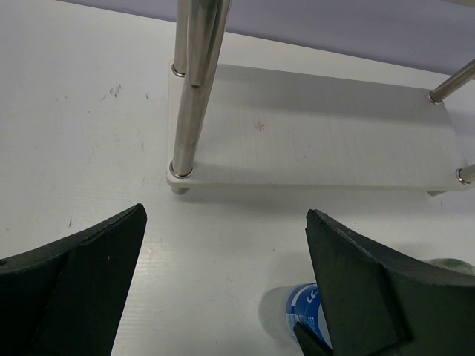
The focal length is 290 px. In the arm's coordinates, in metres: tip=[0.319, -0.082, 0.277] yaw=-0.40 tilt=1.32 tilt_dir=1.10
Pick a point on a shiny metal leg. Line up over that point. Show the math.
Shiny metal leg: pixel (208, 14)
Where the gripper would land: (182, 273)
Offset right in the image ≈ -0.018 m, after correcting for the viewing angle (in raw pixels, the point is right of the landing spot)
Offset up in the image ≈ 0.104 m
Image right, in the arm's axes = (cos(yaw), sin(yaw)) = (cos(-0.40), sin(-0.40)) = (0.921, -0.389)
Image up, in the arm's axes = (-sin(yaw), cos(yaw)) = (0.389, 0.921)
Move = offset right × image right + offset up × image up = -0.018 × (0.921, -0.389) + 0.104 × (0.389, 0.921) = (0.024, 0.103) m
Target = tip + move = (0.319, -0.082) + (0.024, 0.103) = (0.343, 0.021) m
Length of the move = √(0.024² + 0.103²) = 0.106 m
Lined up before the move (within 0.02 m)? 0.106 ≥ 0.02, so no
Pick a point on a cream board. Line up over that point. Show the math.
Cream board: pixel (280, 129)
Where the gripper would land: (182, 273)
Offset right in the image ≈ 0.119 m
Offset up in the image ≈ 0.198 m
Image right, in the arm's axes = (cos(yaw), sin(yaw)) = (cos(-0.40), sin(-0.40)) = (0.921, -0.389)
Image up, in the arm's axes = (-sin(yaw), cos(yaw)) = (0.389, 0.921)
Move = offset right × image right + offset up × image up = 0.119 × (0.921, -0.389) + 0.198 × (0.389, 0.921) = (0.187, 0.136) m
Target = tip + move = (0.319, -0.082) + (0.187, 0.136) = (0.506, 0.054) m
Length of the move = √(0.187² + 0.136²) = 0.231 m
Lined up before the move (within 0.02 m)? 0.231 ≥ 0.02, so no
